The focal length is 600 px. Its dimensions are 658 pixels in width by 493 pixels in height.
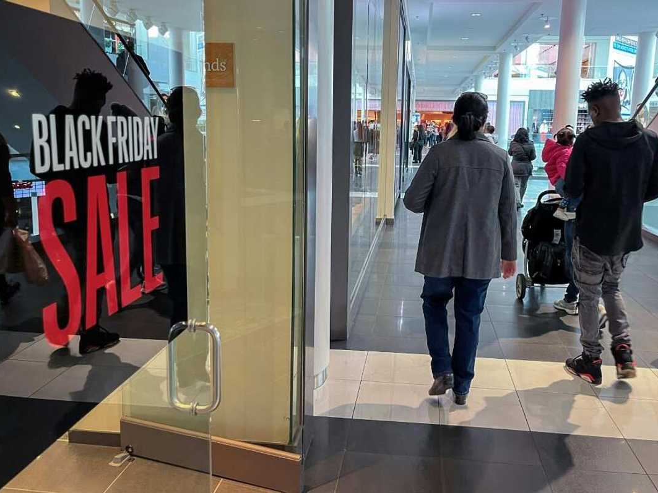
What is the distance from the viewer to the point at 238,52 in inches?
94.8

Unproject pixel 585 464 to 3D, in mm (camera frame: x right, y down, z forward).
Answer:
(1169, 994, 2721)

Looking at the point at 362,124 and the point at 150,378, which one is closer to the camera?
the point at 150,378

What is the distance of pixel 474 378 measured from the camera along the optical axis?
372cm

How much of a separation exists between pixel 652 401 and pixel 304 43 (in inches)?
109

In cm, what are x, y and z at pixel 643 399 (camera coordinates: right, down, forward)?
(180, 88, 341)

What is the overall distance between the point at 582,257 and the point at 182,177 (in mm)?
2902

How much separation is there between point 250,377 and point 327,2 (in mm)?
1913

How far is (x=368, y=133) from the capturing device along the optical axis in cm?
662

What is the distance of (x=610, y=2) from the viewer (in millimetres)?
12598

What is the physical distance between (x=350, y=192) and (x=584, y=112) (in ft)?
65.3

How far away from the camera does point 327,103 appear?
10.1 ft

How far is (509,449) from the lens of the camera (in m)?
2.83

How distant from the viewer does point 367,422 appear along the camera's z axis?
3094 millimetres

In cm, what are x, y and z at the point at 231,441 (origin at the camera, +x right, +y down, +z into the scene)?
(-42, 84, 258)

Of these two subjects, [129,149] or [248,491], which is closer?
[129,149]

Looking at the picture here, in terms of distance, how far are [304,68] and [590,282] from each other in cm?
222

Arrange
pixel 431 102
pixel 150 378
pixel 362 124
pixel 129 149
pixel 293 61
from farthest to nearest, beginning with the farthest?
pixel 431 102
pixel 362 124
pixel 293 61
pixel 150 378
pixel 129 149

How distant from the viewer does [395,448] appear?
284 cm

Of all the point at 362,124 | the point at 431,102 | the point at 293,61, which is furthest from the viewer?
the point at 431,102

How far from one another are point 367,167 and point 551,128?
5.85 metres

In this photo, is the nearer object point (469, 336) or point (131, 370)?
point (131, 370)

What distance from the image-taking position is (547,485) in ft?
8.35
